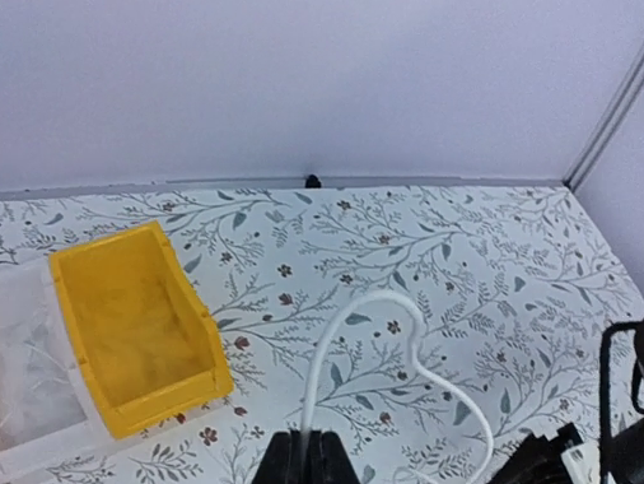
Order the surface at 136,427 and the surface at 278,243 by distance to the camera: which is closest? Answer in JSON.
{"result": "surface at 136,427"}

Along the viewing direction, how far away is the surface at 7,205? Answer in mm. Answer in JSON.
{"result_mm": 473}

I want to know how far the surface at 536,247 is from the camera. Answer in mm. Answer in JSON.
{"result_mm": 631}

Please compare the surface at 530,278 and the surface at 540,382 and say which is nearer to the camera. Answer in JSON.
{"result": "surface at 540,382"}

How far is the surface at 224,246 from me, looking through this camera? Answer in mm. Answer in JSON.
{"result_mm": 512}

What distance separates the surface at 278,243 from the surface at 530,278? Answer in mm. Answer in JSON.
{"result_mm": 365}

